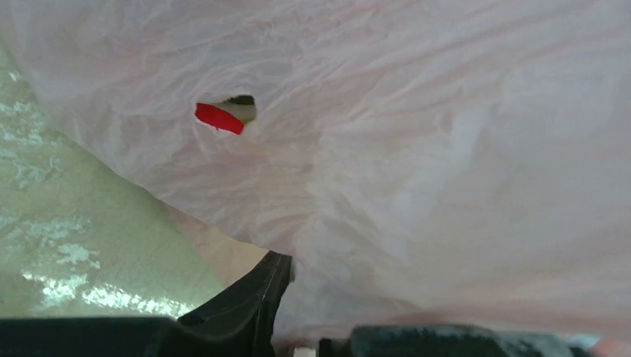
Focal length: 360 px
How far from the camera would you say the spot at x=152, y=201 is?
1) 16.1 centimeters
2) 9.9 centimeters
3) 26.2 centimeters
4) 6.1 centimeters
3
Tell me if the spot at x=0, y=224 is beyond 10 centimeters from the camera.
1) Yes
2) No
1
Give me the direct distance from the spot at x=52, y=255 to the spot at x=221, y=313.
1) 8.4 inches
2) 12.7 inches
1
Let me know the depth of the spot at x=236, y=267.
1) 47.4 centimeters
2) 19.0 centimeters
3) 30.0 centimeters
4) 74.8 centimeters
3
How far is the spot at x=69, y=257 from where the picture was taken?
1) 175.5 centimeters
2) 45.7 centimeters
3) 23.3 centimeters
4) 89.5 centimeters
3
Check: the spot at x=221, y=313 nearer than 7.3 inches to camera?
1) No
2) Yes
2
